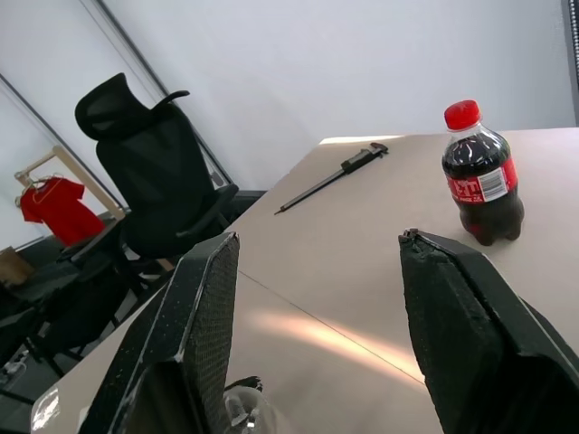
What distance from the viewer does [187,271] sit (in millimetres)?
73

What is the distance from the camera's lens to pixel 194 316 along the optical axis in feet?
0.20

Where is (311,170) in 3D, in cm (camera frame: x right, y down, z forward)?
(5.2, -9.4, 73.9)

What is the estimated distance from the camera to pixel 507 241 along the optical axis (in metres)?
0.36

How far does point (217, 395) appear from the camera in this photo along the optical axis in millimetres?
70

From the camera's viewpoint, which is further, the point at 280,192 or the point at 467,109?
the point at 280,192

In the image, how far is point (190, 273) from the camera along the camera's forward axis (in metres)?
0.07

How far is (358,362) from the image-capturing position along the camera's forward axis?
13.54 inches

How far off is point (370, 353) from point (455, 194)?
17.8 centimetres

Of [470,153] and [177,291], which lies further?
[470,153]

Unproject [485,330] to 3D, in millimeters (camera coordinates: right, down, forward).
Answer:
(34, 19, 60)

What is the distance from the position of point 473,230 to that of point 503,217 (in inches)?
1.23

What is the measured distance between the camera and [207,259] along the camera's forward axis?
0.249 ft

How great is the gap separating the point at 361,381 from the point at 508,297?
29.5 cm

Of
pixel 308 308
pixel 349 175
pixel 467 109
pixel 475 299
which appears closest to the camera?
pixel 475 299

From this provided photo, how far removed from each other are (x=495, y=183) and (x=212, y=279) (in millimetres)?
331

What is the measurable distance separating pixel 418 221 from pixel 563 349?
1.339ft

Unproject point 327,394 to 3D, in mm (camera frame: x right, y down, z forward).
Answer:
(39, 166, 330)

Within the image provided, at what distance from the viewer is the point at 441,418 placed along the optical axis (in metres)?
0.08

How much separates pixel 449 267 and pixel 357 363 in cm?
30.1

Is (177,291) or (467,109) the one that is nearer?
(177,291)

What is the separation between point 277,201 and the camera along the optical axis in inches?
28.01

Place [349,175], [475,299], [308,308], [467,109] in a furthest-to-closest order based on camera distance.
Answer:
1. [349,175]
2. [308,308]
3. [467,109]
4. [475,299]
